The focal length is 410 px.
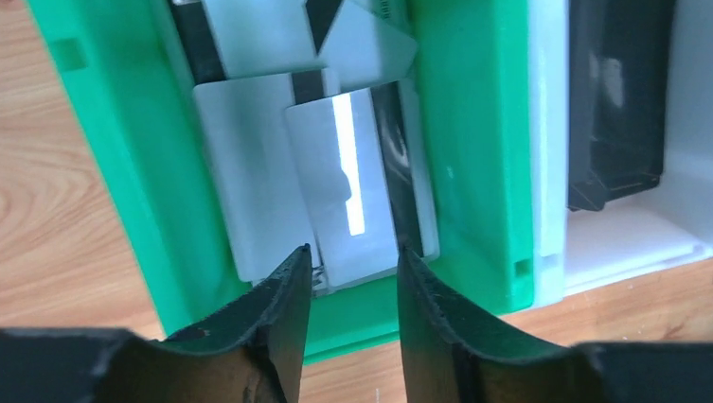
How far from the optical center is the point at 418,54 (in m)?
0.17

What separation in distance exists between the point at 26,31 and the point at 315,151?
0.389 feet

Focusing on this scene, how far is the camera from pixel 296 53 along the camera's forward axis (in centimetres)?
15.5

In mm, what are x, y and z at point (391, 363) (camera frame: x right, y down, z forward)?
(21, 96, 240)

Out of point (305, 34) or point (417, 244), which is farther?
point (417, 244)

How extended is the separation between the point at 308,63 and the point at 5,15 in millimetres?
114

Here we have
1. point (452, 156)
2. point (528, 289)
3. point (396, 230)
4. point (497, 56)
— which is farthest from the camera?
point (396, 230)

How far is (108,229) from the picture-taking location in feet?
0.61

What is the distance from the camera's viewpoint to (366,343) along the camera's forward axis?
18.1cm

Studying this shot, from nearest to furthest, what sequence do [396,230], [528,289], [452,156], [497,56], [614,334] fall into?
[497,56] < [528,289] < [452,156] < [396,230] < [614,334]

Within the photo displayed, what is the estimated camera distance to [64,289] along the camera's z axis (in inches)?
7.53

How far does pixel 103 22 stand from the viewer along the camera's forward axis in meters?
0.10

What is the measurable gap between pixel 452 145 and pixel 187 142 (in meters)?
0.10

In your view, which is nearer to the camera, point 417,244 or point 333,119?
point 333,119

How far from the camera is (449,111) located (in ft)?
0.51

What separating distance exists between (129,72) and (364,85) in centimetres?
8.4

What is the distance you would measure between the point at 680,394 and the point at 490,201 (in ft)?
0.36

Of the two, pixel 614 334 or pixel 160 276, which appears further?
pixel 614 334

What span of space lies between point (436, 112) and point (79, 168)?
6.06 inches

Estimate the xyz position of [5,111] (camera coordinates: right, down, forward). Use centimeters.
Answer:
(-14.1, -3.6, 16.3)

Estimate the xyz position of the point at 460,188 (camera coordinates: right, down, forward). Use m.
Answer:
(0.042, -0.005, 0.163)

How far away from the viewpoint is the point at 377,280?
195 mm

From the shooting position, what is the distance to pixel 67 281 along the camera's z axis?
19.0 cm
